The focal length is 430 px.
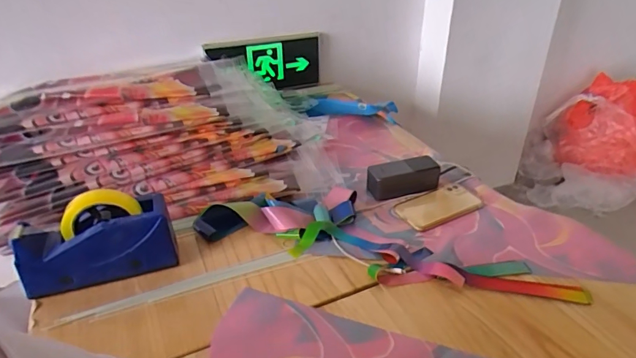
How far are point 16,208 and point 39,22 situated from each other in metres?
0.438

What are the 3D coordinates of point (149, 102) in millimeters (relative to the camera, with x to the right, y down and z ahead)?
(-331, -150, 837)

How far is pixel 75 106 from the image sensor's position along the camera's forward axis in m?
0.816

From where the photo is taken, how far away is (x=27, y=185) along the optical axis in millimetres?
724

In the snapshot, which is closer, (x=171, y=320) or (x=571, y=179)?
(x=171, y=320)

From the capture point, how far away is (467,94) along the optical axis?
1.560 m

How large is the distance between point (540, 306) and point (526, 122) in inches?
47.11

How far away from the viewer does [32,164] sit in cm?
73.7

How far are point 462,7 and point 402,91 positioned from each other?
33.6 centimetres

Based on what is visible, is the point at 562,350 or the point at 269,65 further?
the point at 269,65

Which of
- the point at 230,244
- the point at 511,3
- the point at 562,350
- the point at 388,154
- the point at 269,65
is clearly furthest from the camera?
the point at 511,3

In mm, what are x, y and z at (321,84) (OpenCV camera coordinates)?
(12, -283, 1282)

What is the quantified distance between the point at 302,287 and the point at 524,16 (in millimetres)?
1305

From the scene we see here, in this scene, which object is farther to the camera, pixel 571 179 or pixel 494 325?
pixel 571 179

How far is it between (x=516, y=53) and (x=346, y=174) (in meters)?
0.994

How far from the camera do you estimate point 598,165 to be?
156.9 centimetres

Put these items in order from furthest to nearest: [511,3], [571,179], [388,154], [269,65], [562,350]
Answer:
[571,179] → [511,3] → [269,65] → [388,154] → [562,350]

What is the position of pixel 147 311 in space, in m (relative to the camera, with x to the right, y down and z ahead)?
(-0.228, 0.177, 0.570)

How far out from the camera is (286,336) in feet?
1.767

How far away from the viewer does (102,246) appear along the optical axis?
58.1 centimetres

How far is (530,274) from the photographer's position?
2.029 ft

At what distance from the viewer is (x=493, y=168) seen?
1.647m

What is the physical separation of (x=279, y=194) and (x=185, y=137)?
0.719 ft
